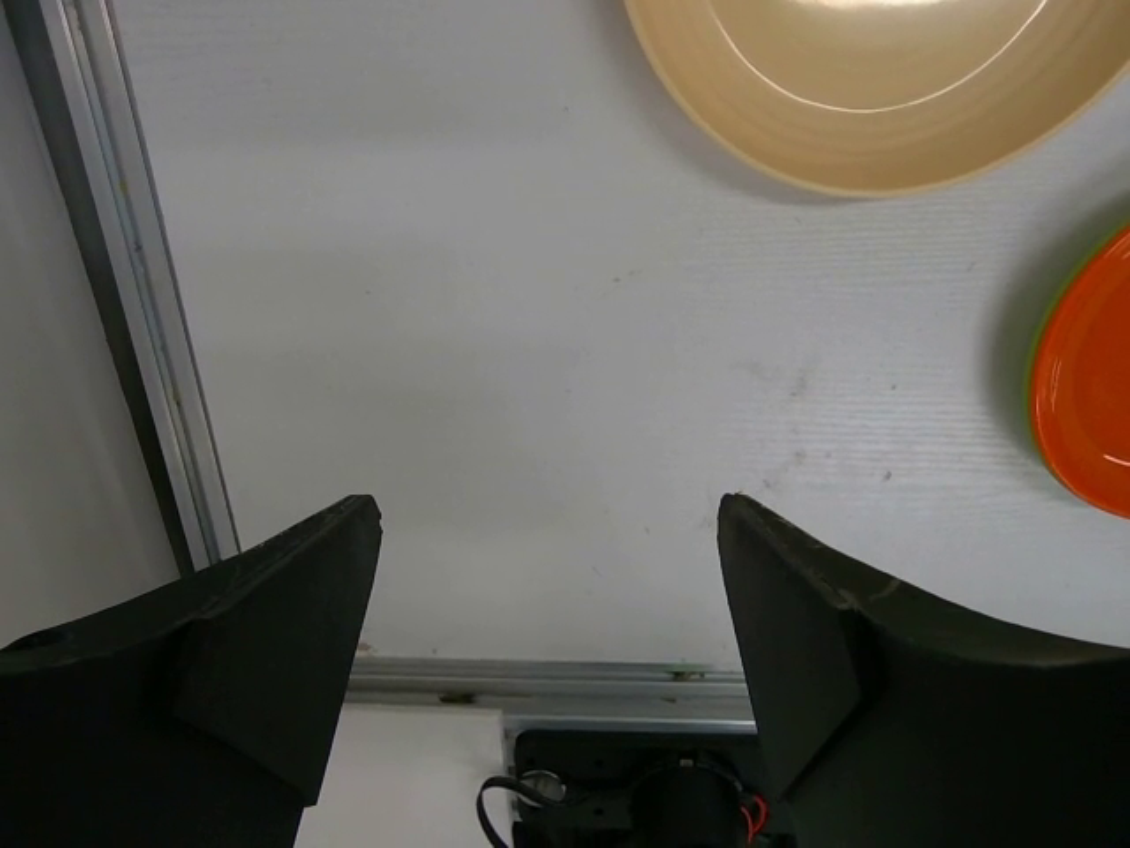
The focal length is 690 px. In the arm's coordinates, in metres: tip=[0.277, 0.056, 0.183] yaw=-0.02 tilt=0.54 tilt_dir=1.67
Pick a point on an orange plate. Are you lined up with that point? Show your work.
Orange plate: pixel (1081, 370)
Where the gripper would land: (583, 338)
Offset right in the image ≈ 0.210 m
Offset up in the image ≈ -0.009 m
Image right, in the arm's axes = (cos(yaw), sin(yaw)) = (cos(-0.02), sin(-0.02)) = (1.000, -0.020)
Image up, in the arm's axes = (-sin(yaw), cos(yaw)) = (0.020, 1.000)
Move = offset right * image right + offset up * image up = 0.210 * (1.000, -0.020) + (-0.009) * (0.020, 1.000) = (0.210, -0.013) m
Target = tip + move = (0.277, 0.056) + (0.210, -0.013) = (0.487, 0.043) m
Length of the move = sqrt(0.210^2 + (-0.013)^2) = 0.210 m
Lined up (within 0.02 m)? 0.210 >= 0.02, so no
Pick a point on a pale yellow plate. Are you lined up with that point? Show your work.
Pale yellow plate: pixel (873, 98)
Where the gripper would land: (583, 338)
Offset right in the image ≈ 0.110 m
Offset up in the image ≈ 0.096 m
Image right, in the arm's axes = (cos(yaw), sin(yaw)) = (cos(-0.02), sin(-0.02)) = (1.000, -0.020)
Image up, in the arm's axes = (-sin(yaw), cos(yaw)) = (0.020, 1.000)
Move = offset right * image right + offset up * image up = 0.110 * (1.000, -0.020) + 0.096 * (0.020, 1.000) = (0.112, 0.094) m
Target = tip + move = (0.277, 0.056) + (0.112, 0.094) = (0.389, 0.150) m
Length of the move = sqrt(0.112^2 + 0.094^2) = 0.146 m
Lined up (within 0.02 m)? 0.146 >= 0.02, so no
